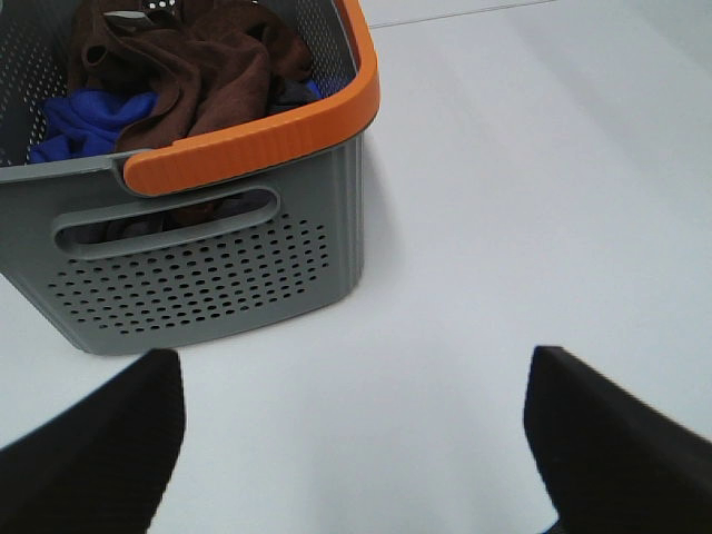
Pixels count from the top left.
How far back from the lens is the blue cloth seen at (89, 122)? Answer in mm.
=> 450mm
how far apart the grey basket seen at (223, 277) and the blue cloth seen at (89, 122)
Answer in mm.
=> 202mm
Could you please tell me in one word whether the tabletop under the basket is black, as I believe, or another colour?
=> White.
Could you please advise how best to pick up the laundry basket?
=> Grip it by the handle slot.
How much greater is the camera distance to the towel seen at (200, 67) than to the grey basket seen at (223, 277)? Answer in mm.
=> 122mm
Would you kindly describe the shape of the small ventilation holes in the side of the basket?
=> The holes are small and rounded, like little ovals.
